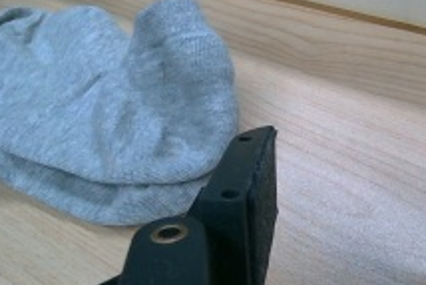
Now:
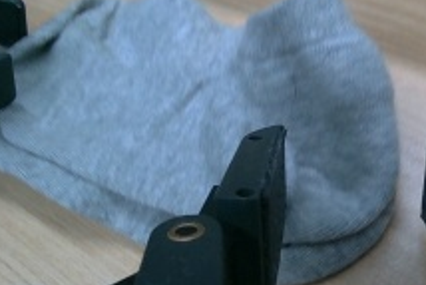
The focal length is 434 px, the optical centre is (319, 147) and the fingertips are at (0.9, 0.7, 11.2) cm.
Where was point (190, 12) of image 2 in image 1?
[100, 22]
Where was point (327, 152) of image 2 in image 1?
[187, 122]
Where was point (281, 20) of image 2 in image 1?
[151, 20]
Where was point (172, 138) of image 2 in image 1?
[70, 116]
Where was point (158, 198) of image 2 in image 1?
[49, 157]
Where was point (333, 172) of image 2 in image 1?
[191, 137]
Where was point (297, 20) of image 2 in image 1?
[161, 19]
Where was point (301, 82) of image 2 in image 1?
[169, 68]
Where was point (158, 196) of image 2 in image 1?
[49, 156]
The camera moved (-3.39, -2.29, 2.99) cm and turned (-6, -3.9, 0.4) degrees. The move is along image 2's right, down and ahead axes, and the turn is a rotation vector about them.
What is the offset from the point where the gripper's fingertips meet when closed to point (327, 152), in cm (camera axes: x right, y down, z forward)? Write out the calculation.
Match in image 1: (187, 122)
Lens distortion: small
Corrected for the turn = (187, 122) rotated by (6, 3.9, -0.4) degrees = (217, 78)
Shift in x = 217 − 327 = -110 px
Pixels from centre = 217 − 319 = -102 px
Depth = (focal length × move right − pixels from centre × move ahead) / shift = (434 × (-3.39) − (-102) × 2.99) / (-110) = (-1471.26 − (-304.98)) / (-110) = -1166.28 / (-110) = 10.6 cm
Right of the camera = (x − centre x) × depth / focal length = (327 − 319) × 10.6 / 434 = 0.2 cm
Down from the camera = (y − centre y) × depth / focal length = (152 − 147) × 10.6 / 434 = 0.1 cm
From the fingertips = (right, down, depth) − fingertips = (0.2, 0.1, 10.6) − (0.9, 0.7, 11.2) = (-0.7, -0.6, -0.6) cm
Is that point where the fingertips would close? yes
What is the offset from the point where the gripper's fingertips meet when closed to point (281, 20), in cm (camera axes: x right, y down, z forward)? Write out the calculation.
Match in image 1: (151, 20)
Lens distortion: small
Corrected for the turn = (151, 20) rotated by (6, 3.9, -0.4) degrees = (178, -26)
Shift in x = 178 − 281 = -103 px
Pixels from centre = 178 − 319 = -141 px
Depth = (focal length × move right − pixels from centre × move ahead) / shift = (434 × (-3.39) − (-141) × 2.99) / (-103) = (-1471.26 − (-421.59)) / (-103) = -1049.67 / (-103) = 10.2 cm
Right of the camera = (x − centre x) × depth / focal length = (281 − 319) × 10.2 / 434 = -0.9 cm
Down from the camera = (y − centre y) × depth / focal length = (20 − 147) × 10.2 / 434 = -3.0 cm
From the fingertips = (right, down, depth) − fingertips = (-0.9, -3.0, 10.2) − (0.9, 0.7, 11.2) = (-1.8, -3.7, -1.0) cm
Is that point where the fingertips would close? no
